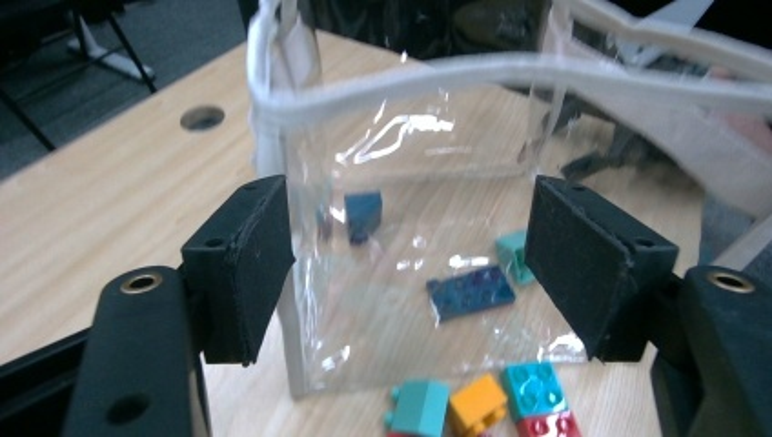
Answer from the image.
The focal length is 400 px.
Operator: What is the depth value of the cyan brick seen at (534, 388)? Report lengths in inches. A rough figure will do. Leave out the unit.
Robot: 10
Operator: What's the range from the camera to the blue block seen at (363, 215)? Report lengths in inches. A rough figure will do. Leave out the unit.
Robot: 13
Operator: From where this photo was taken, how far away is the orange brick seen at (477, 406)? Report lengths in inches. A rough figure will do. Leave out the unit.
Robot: 9
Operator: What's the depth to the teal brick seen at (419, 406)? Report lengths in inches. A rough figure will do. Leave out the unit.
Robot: 9
